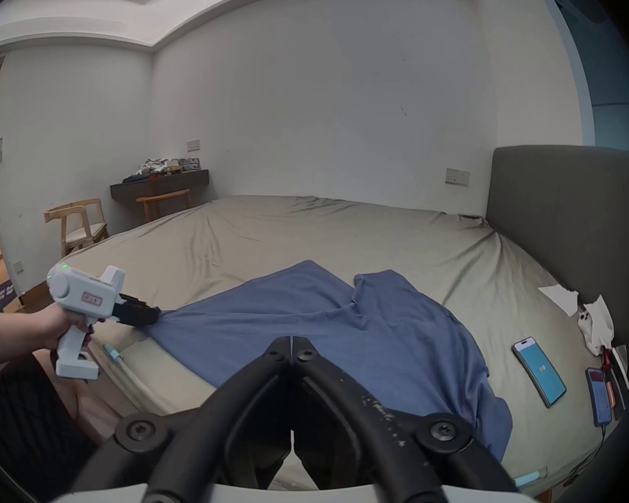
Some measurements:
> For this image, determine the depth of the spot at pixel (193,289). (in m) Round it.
Looks like 0.47m.
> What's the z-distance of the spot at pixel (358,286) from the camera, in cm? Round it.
About 52cm.
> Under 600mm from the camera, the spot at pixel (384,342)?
yes
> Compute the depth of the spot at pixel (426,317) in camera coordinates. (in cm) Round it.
Maybe 41cm.
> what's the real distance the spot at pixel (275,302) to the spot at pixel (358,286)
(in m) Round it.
Best guess: 0.20m.
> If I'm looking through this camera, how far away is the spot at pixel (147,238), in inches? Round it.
Its depth is about 31in.
